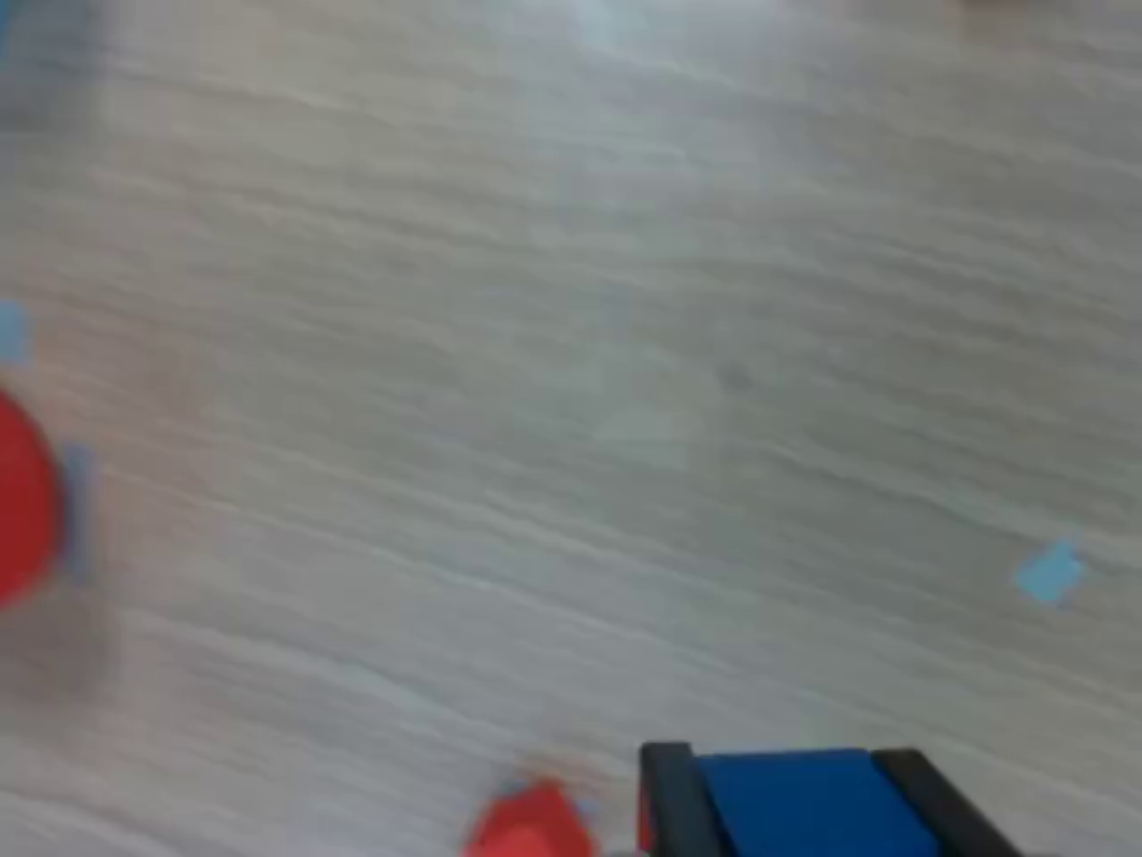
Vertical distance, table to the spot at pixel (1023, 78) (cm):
0.0
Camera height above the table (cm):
27.1
